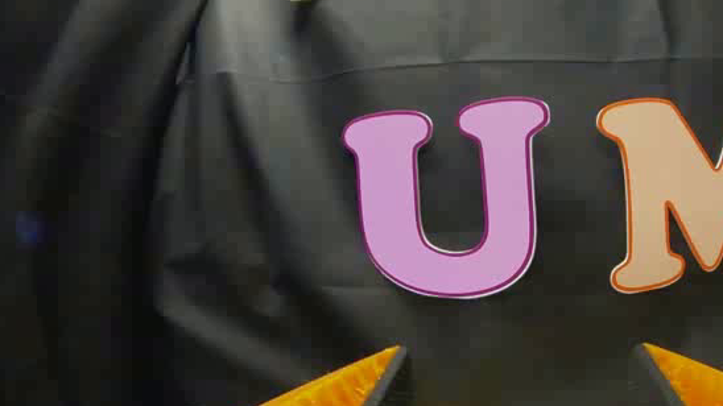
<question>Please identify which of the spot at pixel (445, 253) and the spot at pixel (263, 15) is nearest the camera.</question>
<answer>spot at pixel (445, 253)</answer>
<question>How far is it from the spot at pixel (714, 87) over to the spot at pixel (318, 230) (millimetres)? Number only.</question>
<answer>627</answer>
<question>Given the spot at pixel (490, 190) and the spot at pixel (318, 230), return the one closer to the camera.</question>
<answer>spot at pixel (490, 190)</answer>
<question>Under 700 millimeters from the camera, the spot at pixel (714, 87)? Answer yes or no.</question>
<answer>Yes.</answer>
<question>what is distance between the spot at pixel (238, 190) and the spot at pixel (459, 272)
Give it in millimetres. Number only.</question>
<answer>391</answer>
